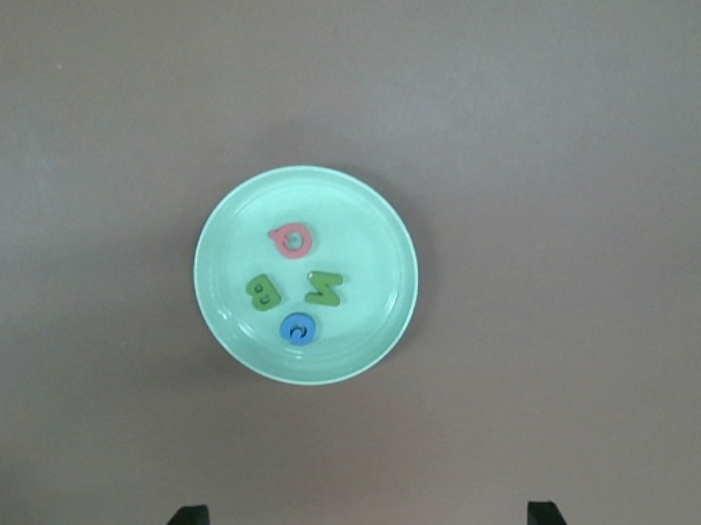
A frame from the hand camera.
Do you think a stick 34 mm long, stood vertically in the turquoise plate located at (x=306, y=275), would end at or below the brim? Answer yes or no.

no

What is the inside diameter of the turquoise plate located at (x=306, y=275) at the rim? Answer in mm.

188 mm

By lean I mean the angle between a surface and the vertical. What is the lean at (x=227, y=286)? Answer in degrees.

67°

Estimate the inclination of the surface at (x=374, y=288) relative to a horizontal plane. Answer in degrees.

3°

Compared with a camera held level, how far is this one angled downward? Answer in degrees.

80°

